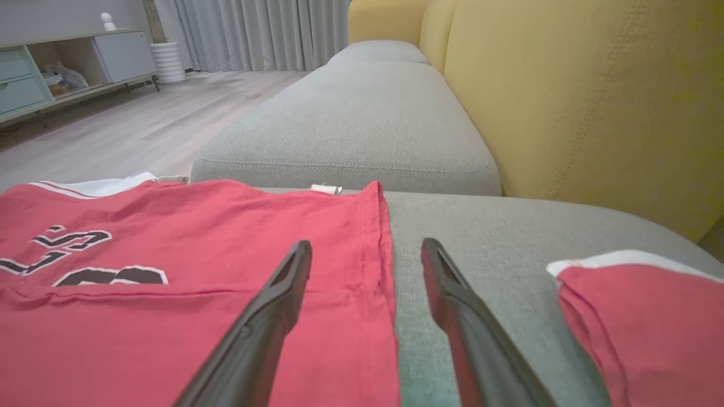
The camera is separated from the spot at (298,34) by 121 in.
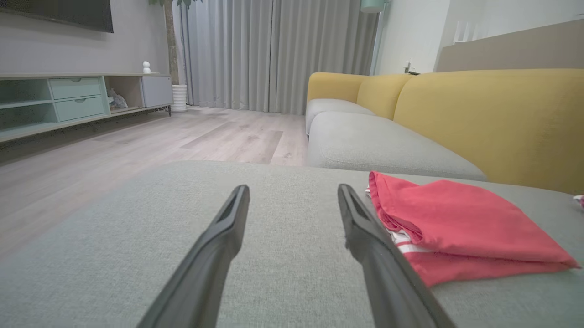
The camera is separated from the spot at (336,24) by 129 in.
